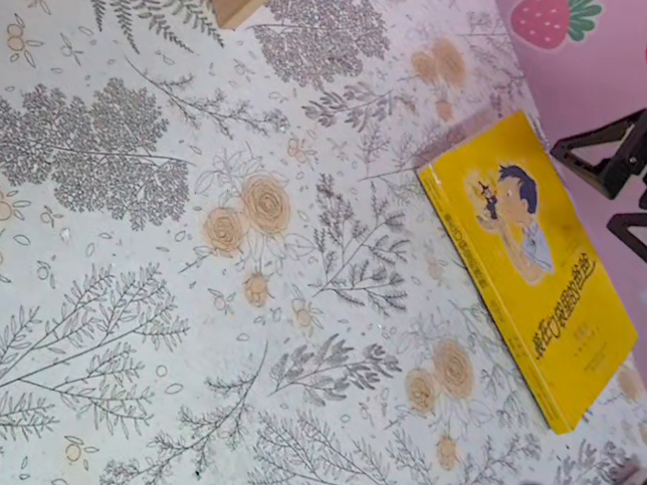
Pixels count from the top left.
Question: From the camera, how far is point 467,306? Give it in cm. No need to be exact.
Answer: Maybe 56 centimeters.

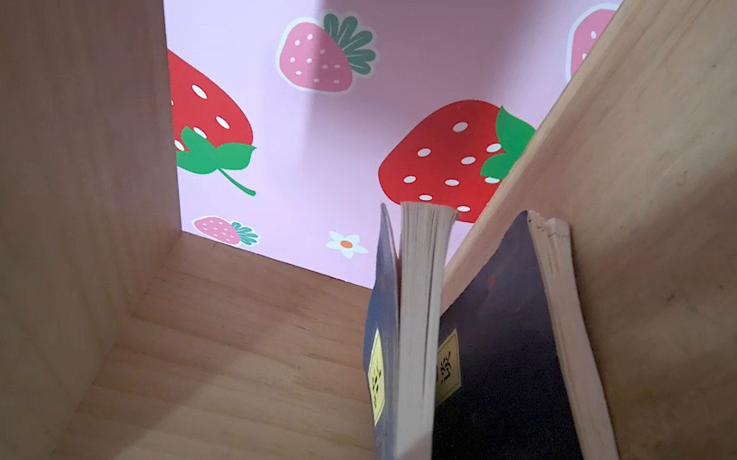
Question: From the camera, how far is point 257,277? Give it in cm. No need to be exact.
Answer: Maybe 33 centimeters.

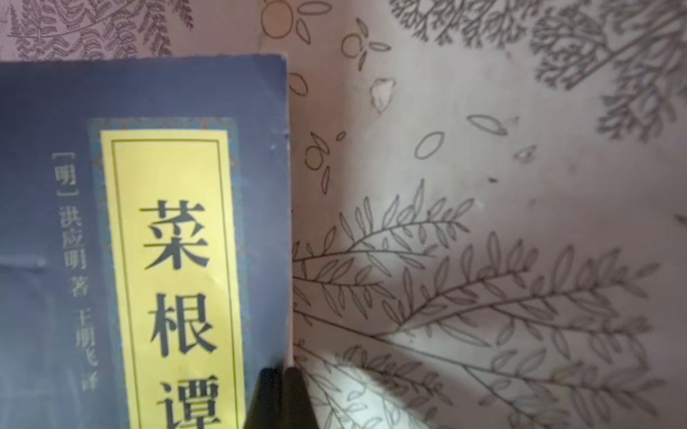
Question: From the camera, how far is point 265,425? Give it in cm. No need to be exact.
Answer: Maybe 8 centimeters.

